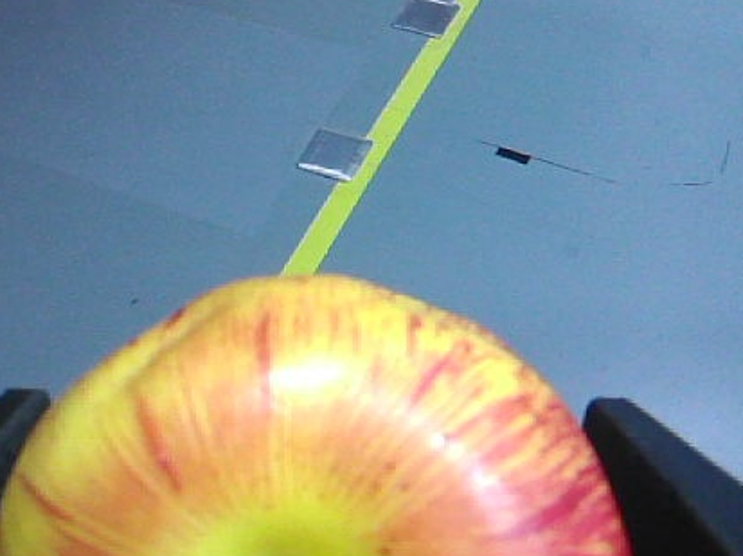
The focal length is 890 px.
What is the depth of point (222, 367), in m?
0.095
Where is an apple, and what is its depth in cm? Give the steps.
Location: (313, 490)
Endpoints: (8, 485), (607, 485)
Apparent size = 607 − 8 = 599 px
True size ≈ 6.6 cm
Depth = focal length × true size ÷ apparent size = 890 × 6.6 ÷ 599 = 9.8 cm
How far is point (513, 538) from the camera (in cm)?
9.0
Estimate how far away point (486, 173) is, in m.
1.642
